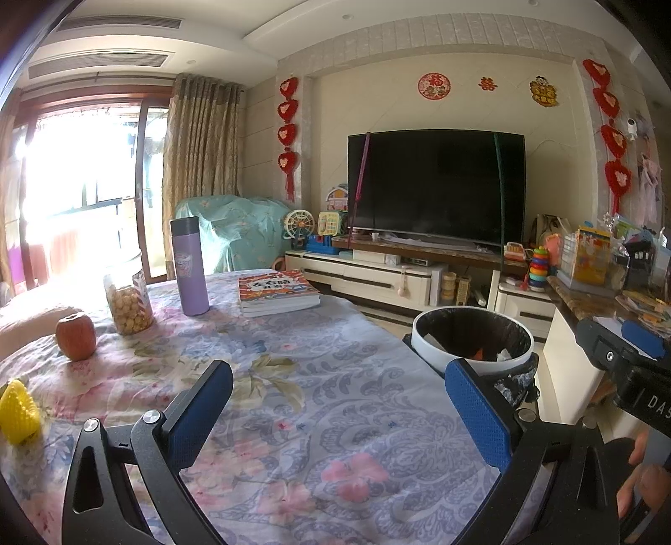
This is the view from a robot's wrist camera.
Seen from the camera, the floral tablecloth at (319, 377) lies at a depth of 292 millimetres.
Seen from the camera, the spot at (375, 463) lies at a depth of 179 millimetres.
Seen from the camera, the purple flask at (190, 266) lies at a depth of 443 millimetres.
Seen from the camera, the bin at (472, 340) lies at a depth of 431 millimetres.
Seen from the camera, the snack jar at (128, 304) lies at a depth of 364 millimetres.
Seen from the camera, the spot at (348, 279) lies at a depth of 1744 millimetres.
